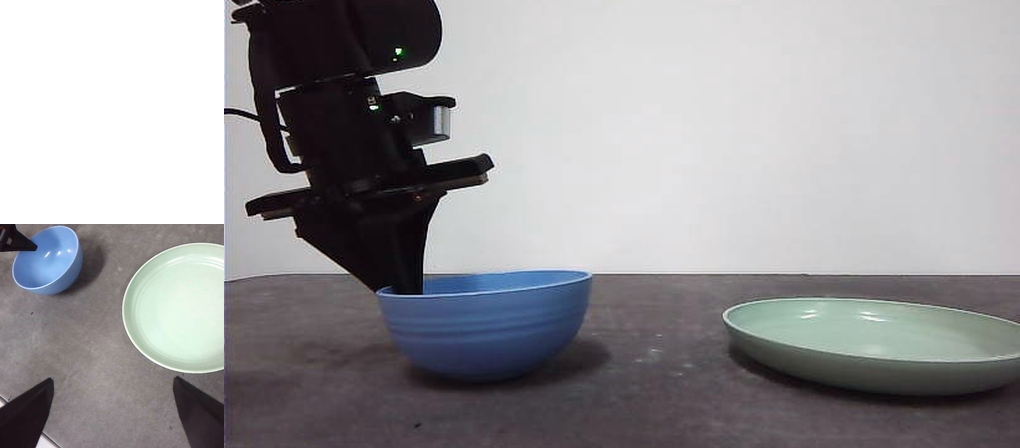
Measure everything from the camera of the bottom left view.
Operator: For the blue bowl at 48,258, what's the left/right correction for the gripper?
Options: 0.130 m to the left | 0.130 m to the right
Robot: 0.130 m to the left
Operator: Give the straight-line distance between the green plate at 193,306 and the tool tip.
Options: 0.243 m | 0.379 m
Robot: 0.243 m
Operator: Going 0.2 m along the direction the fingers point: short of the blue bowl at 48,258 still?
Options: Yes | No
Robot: Yes
